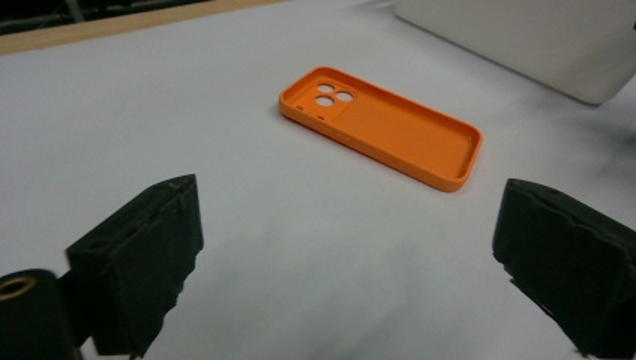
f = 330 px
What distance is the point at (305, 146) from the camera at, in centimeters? 24.0
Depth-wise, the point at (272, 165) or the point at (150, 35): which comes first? point at (272, 165)
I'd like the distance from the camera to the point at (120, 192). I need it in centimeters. 19.7
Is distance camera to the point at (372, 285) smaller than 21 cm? Yes.
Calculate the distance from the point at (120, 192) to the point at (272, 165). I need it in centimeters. 9.4
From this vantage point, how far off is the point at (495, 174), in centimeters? 23.8
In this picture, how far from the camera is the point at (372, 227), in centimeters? 19.6
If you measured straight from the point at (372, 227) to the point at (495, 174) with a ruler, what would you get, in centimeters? 11.1
